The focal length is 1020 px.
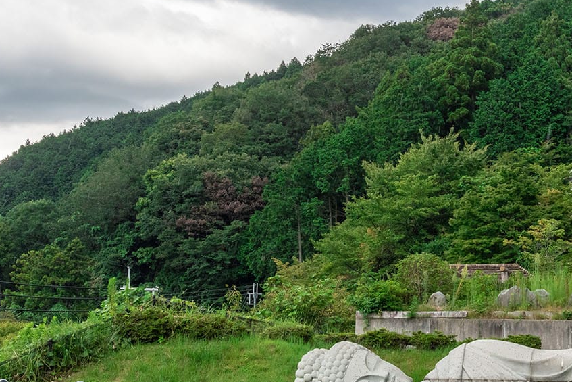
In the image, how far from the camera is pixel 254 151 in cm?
5097

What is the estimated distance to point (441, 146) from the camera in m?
33.6

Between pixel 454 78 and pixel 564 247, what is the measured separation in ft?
71.5

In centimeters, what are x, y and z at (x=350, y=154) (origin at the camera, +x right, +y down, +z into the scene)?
(274, -154, 4297)

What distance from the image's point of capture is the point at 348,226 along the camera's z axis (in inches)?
1247

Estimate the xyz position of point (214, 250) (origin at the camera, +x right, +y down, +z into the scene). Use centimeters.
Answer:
(-309, 259, 4557)

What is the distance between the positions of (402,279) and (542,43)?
29304mm

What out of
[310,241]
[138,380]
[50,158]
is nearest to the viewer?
[138,380]

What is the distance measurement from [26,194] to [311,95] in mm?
16758

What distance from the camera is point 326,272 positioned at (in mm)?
29054

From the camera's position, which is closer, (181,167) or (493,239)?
(493,239)

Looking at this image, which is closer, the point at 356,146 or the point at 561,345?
the point at 561,345

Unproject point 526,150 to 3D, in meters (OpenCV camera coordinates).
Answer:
(8.29, -1.38, 34.46)

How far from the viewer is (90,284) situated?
43827 mm

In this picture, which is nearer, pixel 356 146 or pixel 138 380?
pixel 138 380

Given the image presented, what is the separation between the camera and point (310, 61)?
217 feet

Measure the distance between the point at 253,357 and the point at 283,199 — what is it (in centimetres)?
2594

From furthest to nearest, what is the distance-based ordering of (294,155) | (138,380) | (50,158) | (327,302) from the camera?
(50,158)
(294,155)
(327,302)
(138,380)

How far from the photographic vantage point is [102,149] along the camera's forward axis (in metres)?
65.7

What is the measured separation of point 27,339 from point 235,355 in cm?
368

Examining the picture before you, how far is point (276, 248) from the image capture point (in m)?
43.2

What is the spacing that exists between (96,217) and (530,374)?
41472 millimetres

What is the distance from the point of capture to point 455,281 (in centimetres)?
2048
